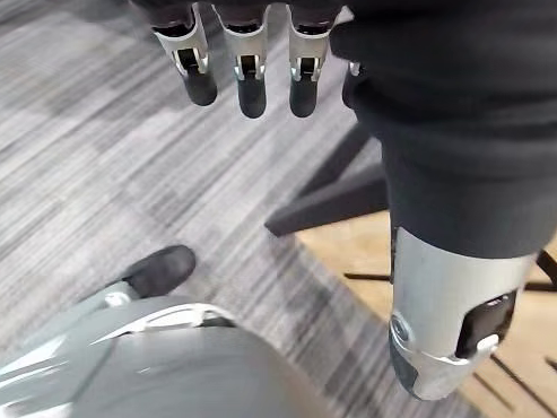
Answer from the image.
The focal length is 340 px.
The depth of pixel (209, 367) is 178 mm.
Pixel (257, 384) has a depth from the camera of 166 mm.
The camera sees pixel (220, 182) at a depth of 611 mm.
